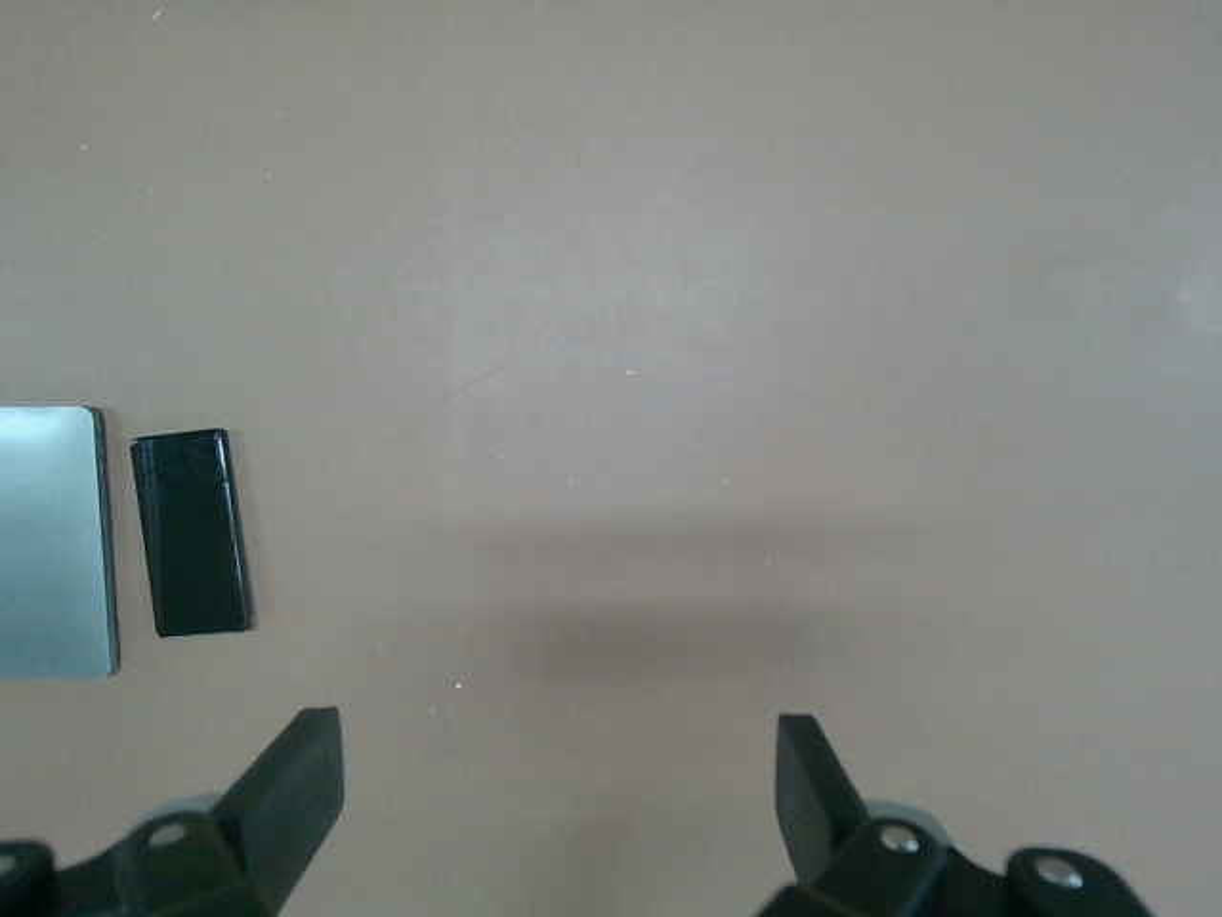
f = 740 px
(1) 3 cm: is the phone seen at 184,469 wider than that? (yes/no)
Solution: yes
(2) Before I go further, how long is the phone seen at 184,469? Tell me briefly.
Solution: Maybe 15.5 cm.
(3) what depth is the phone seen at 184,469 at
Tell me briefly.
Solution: Close to 56.1 cm.
